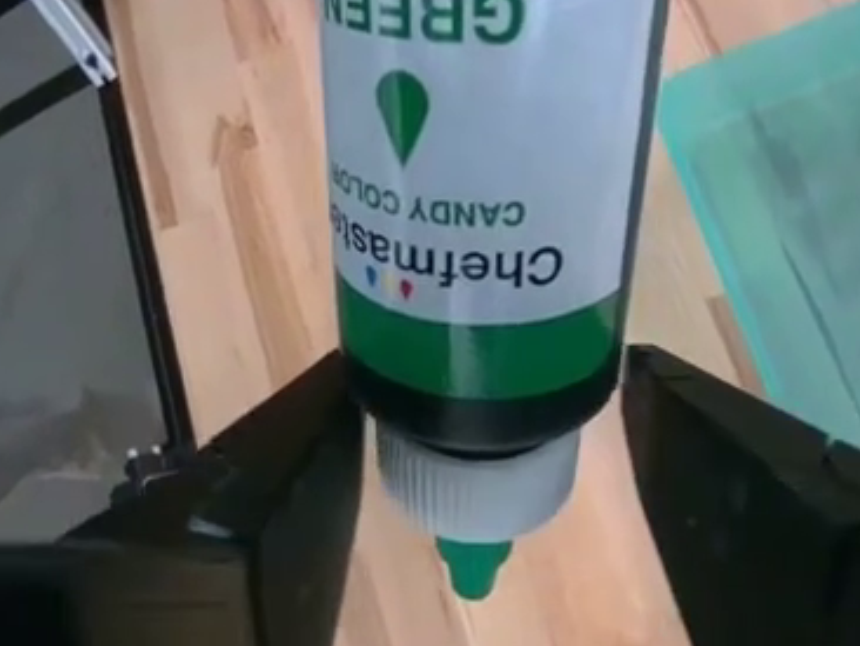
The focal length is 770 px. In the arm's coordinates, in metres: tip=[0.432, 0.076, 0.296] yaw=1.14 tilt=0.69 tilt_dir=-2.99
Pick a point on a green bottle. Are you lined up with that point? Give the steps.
Green bottle: pixel (487, 118)
Going straight down, the gripper lands at: (512, 386)
Gap right in the image ≈ 0.015 m (measured parallel to the ground, though from here the point appears left of the landing spot)
Gap up in the image ≈ 0.020 m
Image right, in the arm's axes = (cos(yaw), sin(yaw)) = (cos(1.14), sin(1.14)) = (0.418, 0.909)
Image up, in the arm's axes = (-sin(yaw), cos(yaw)) = (-0.909, 0.418)
Move = gap right × image right + gap up × image up = 0.015 × (0.418, 0.909) + 0.020 × (-0.909, 0.418) = (-0.012, 0.022) m
New position = tip + move = (0.432, 0.076) + (-0.012, 0.022) = (0.420, 0.098) m
Distance to move = √((-0.012)² + 0.022²) = 0.025 m
Lined up (within 0.02 m)? 0.025 ≥ 0.02, so no
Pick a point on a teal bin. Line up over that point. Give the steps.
Teal bin: pixel (760, 135)
Going straight down, the gripper lands at: (512, 386)
Gap right in the image ≈ 0.031 m
Gap up in the image ≈ 0.136 m
Image right, in the arm's axes = (cos(yaw), sin(yaw)) = (cos(1.14), sin(1.14)) = (0.418, 0.909)
Image up, in the arm's axes = (-sin(yaw), cos(yaw)) = (-0.909, 0.418)
Move = gap right × image right + gap up × image up = 0.031 × (0.418, 0.909) + 0.136 × (-0.909, 0.418) = (-0.111, 0.085) m
New position = tip + move = (0.432, 0.076) + (-0.111, 0.085) = (0.321, 0.161) m
Distance to move = √((-0.111)² + 0.085²) = 0.140 m
Lined up before moving (within 0.02 m)? 0.140 ≥ 0.02, so no
